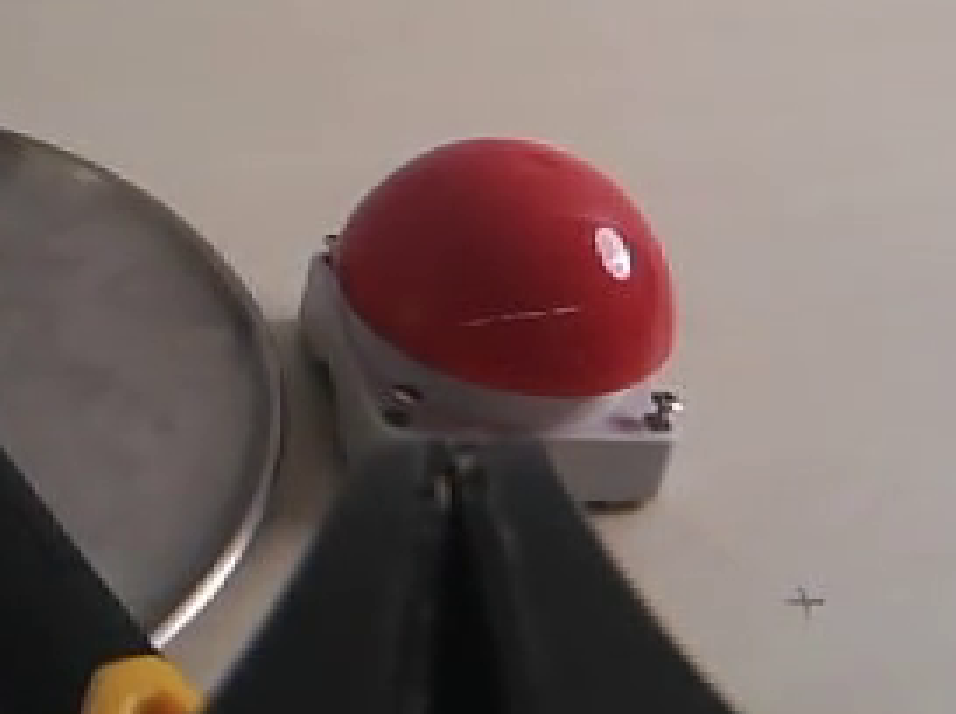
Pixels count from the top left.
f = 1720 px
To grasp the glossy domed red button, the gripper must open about 8.7 cm.
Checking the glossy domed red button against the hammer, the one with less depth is the hammer.
